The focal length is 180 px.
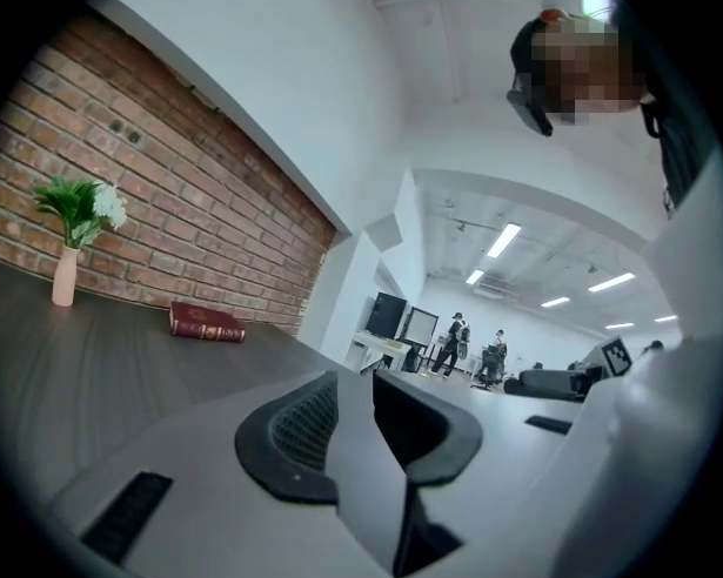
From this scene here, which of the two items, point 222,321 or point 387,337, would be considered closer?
point 222,321

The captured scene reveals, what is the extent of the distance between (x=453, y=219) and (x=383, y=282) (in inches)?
74.90

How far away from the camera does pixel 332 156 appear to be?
72.6cm

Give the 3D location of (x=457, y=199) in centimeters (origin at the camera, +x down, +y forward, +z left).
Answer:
(-140.4, 241.5, -152.0)

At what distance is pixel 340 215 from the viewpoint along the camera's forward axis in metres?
0.93

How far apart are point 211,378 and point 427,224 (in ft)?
12.50

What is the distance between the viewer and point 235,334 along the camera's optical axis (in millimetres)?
471

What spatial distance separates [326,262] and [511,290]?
15.769 feet

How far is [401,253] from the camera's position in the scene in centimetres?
221.4

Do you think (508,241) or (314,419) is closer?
(314,419)

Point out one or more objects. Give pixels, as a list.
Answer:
- wall (158, 205)

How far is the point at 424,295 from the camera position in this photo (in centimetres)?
448.3

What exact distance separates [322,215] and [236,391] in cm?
96.6

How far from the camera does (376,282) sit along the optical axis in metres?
2.06

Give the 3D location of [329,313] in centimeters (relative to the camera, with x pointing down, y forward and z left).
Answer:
(14.5, 104.2, 19.0)

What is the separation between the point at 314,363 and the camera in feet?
1.98

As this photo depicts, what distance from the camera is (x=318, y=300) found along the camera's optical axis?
1.09m

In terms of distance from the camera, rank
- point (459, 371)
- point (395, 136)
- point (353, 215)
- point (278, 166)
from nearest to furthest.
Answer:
point (278, 166)
point (353, 215)
point (395, 136)
point (459, 371)
